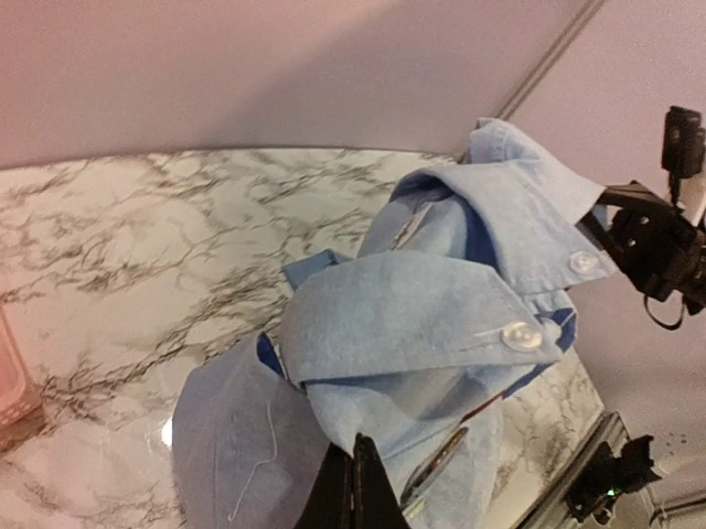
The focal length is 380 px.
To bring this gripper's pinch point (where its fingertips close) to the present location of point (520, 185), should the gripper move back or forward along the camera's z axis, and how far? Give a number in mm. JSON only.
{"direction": "forward", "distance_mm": 73}

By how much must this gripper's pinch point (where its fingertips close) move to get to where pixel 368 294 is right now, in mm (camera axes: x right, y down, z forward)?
(5, -42, 18)

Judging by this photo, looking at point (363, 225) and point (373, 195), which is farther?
point (373, 195)

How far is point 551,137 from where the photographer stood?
73.9 centimetres

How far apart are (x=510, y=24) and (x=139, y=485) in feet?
2.883

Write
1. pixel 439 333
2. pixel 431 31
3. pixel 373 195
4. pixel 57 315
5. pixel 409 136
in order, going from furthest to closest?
1. pixel 409 136
2. pixel 373 195
3. pixel 431 31
4. pixel 57 315
5. pixel 439 333

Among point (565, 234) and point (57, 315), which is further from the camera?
point (57, 315)

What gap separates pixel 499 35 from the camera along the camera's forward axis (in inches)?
23.16

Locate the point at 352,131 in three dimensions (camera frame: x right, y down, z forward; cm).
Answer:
(0.5, -23.9, 68.0)

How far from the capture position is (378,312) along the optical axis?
10.5cm

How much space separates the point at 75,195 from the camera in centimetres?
40.7

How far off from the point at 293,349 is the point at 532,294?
3.76 inches

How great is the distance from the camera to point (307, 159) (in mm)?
643

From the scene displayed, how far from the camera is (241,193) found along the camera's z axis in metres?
0.536

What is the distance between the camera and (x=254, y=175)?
567 mm

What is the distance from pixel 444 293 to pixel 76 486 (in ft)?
1.236

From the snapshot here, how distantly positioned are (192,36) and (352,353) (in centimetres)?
46.0

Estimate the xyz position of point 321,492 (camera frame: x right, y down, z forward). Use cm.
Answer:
(-0.6, 4.7, 6.6)

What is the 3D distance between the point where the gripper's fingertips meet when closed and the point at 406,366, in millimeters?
29

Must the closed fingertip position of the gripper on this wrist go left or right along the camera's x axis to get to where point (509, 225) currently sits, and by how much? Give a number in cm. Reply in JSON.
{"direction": "right", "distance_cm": 6.6}

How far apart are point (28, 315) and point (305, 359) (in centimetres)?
40.1

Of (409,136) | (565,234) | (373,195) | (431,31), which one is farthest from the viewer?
(409,136)

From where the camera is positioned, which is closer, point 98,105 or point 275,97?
point 98,105

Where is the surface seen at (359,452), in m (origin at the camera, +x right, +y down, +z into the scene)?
(0.002, 0.046, 0.082)

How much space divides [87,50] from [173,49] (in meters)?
0.110

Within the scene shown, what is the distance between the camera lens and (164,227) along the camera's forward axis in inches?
17.65

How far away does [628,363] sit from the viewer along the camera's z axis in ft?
2.061
